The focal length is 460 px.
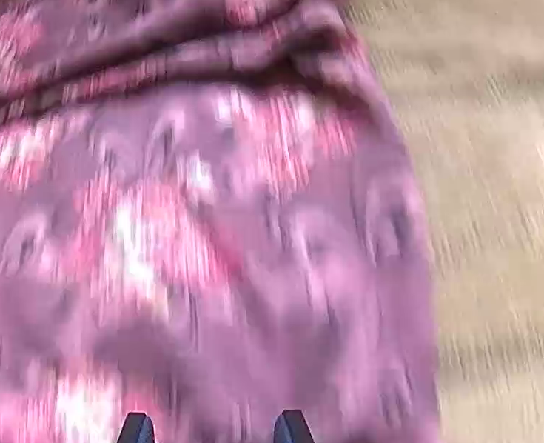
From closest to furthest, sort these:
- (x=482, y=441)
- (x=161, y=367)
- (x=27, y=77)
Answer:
(x=482, y=441)
(x=161, y=367)
(x=27, y=77)

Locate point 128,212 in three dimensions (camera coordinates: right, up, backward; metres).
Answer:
(-0.044, 0.003, -0.135)

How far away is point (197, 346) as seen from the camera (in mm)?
111

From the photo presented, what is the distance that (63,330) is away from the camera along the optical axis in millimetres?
119

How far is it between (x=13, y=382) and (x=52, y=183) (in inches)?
2.84

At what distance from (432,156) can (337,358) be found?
6.1 centimetres

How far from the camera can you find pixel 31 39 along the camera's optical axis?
21.4cm

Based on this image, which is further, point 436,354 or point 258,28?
point 258,28

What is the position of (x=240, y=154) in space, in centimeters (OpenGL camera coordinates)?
(-0.9, 2.0, -13.7)

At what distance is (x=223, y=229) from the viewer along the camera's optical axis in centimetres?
12.6

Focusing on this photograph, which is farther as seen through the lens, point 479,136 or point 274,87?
point 274,87

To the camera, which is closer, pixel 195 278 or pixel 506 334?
pixel 506 334

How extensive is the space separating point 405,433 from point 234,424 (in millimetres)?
41

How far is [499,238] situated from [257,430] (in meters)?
0.076

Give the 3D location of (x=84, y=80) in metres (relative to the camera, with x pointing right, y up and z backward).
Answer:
(-0.075, 0.062, -0.174)

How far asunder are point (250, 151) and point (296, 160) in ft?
0.048

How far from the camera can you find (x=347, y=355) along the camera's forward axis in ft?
0.330

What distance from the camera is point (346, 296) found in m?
0.108

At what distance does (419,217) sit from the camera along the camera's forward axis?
0.113 metres

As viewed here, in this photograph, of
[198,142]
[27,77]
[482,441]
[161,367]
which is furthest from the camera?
[27,77]

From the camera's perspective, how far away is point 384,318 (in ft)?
0.336

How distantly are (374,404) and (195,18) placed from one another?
152mm

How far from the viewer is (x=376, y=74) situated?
5.53 inches
